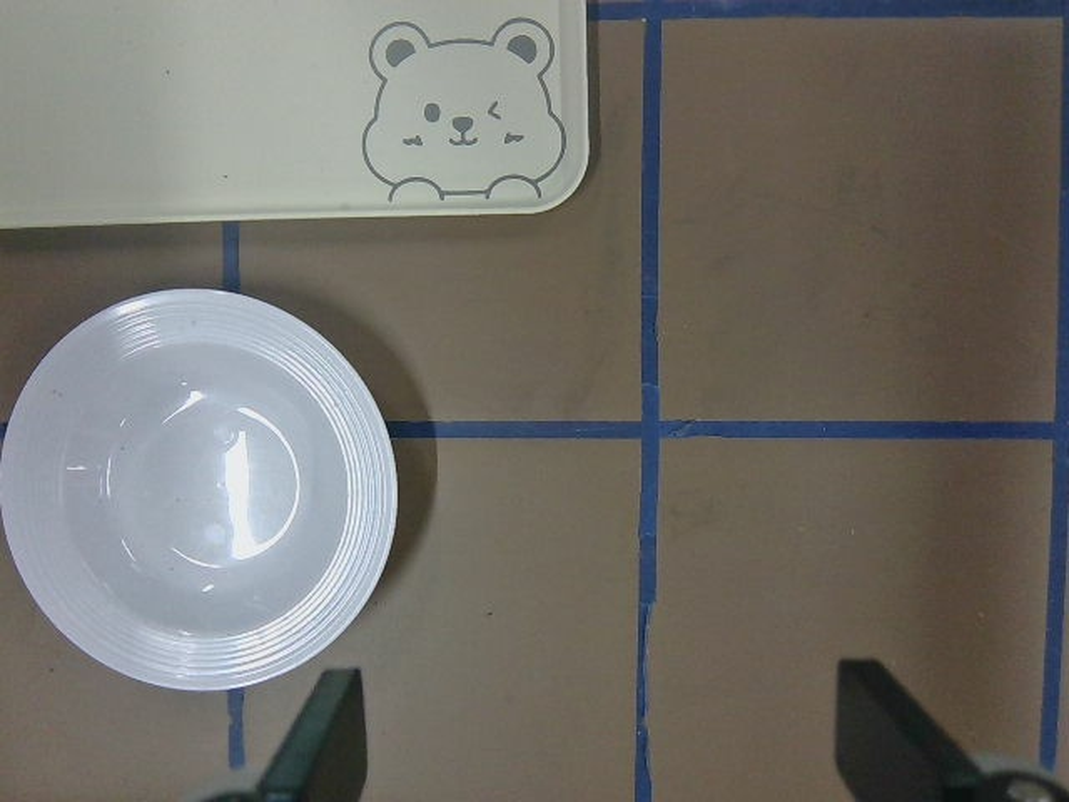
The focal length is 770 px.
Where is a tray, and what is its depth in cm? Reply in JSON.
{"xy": [202, 149], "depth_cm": 44.2}
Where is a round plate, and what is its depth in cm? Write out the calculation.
Pixel: (197, 483)
Edges: (198, 289), (198, 690)
Size in pixels = 690 - 289 = 401 px
True size ≈ 22.5 cm
Depth = focal length · true size / size in pixels = 770 · 22.5 / 401 = 43.2 cm
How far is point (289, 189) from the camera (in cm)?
44.2
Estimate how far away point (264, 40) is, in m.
0.438
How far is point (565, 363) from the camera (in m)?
0.447
